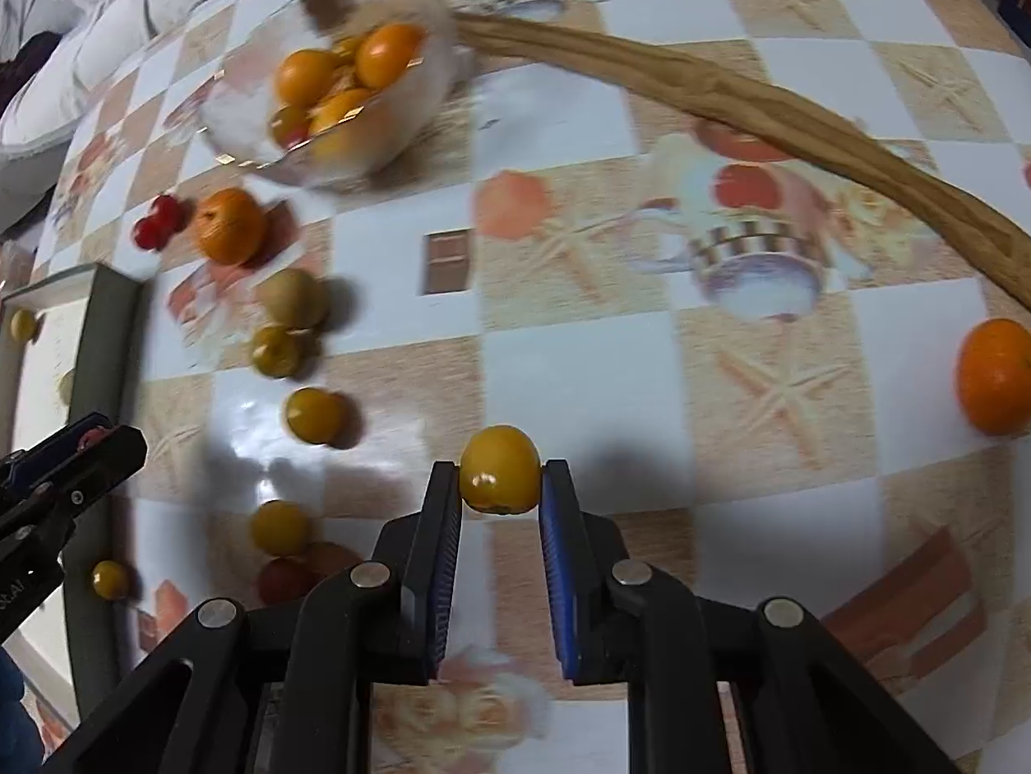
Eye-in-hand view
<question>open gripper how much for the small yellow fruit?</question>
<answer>1.9 cm</answer>
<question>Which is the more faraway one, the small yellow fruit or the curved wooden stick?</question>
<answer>The curved wooden stick</answer>
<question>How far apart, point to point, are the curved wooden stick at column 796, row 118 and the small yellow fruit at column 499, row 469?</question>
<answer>16.6 cm</answer>
